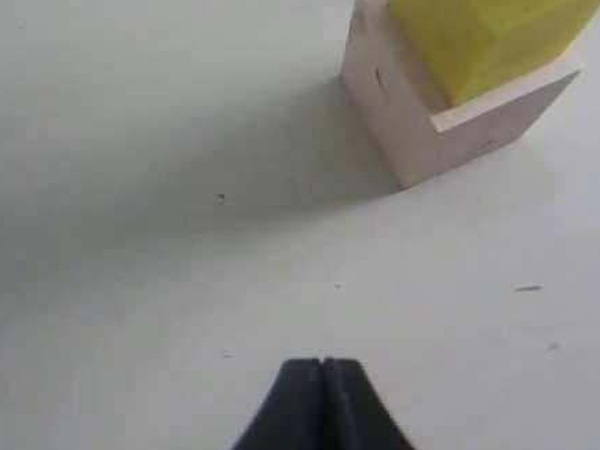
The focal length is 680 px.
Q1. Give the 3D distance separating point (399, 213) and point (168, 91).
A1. Roughly 14.6 centimeters in a straight line.

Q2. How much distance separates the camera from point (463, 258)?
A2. Its depth is about 36.2 centimeters.

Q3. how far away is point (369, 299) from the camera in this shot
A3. Roughly 35.3 centimeters.

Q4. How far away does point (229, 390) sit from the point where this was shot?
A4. Its depth is about 33.6 centimeters.

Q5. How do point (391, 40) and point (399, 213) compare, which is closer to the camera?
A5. That would be point (391, 40).

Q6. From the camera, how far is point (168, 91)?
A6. It's roughly 38.3 centimeters from the lens.

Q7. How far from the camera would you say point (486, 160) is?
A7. Point (486, 160) sits about 38.0 centimeters away.

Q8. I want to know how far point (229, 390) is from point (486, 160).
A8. My estimate is 18.8 centimeters.

